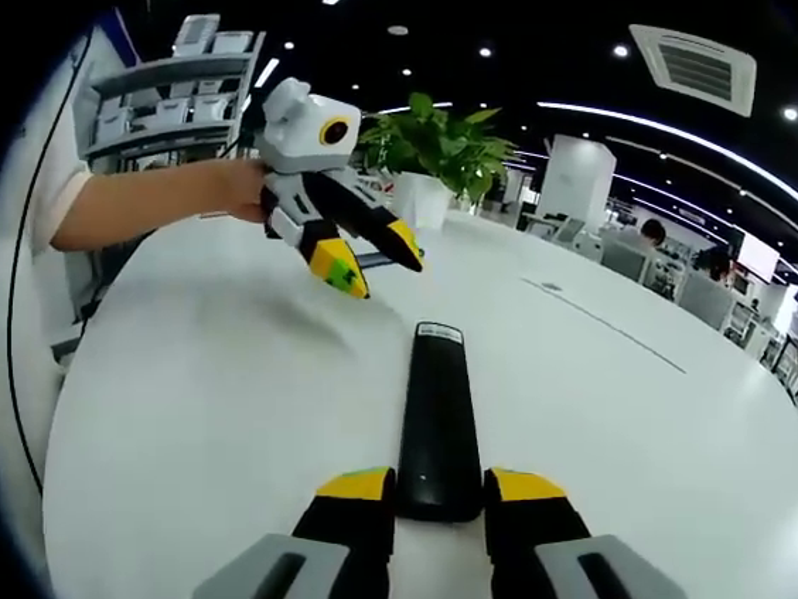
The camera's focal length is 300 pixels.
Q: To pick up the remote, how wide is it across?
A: 0.036 m
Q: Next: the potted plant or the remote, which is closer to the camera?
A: the remote
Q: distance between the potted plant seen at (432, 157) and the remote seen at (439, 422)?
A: 0.577 m
